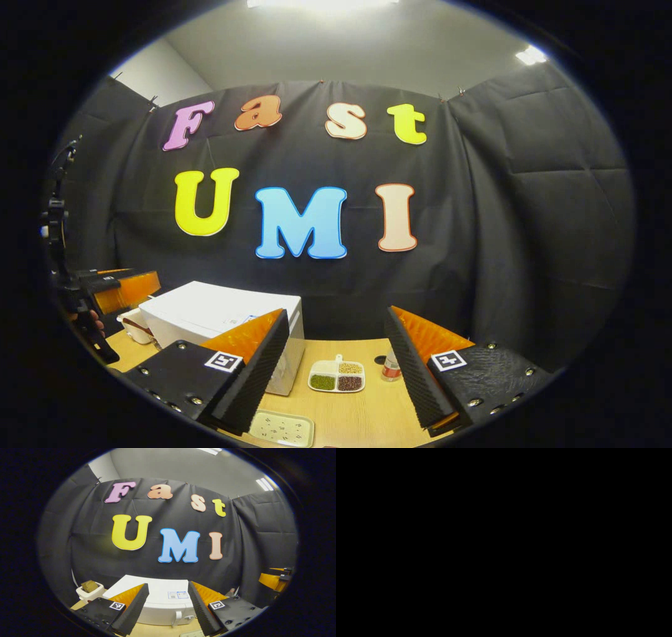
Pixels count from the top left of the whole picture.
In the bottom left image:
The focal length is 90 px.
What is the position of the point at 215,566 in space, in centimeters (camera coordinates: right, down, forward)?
(47.3, 27.5, 74.2)

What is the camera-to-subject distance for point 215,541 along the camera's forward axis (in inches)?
30.59

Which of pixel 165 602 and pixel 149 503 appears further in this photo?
pixel 149 503

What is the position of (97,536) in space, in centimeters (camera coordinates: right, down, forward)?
(-59.2, -6.1, 56.2)

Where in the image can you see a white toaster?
[89, 595]

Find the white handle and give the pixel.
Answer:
[178,617]

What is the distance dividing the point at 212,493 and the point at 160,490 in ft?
2.500

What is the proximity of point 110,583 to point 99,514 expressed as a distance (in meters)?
0.710

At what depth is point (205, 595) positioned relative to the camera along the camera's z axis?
0.090m

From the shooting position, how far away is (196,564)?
722mm

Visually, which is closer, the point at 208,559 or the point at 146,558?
the point at 146,558

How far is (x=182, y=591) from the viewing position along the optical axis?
1.212 ft

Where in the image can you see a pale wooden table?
(157, 632)

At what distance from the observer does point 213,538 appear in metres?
0.780

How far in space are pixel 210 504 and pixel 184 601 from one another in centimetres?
109.1

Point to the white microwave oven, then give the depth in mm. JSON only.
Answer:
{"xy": [159, 605], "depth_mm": 252}

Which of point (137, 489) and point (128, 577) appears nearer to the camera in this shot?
point (128, 577)

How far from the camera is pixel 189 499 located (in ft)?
2.692

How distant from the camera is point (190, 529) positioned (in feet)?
2.492

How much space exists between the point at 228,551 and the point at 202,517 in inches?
19.76

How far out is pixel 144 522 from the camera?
68.7 centimetres
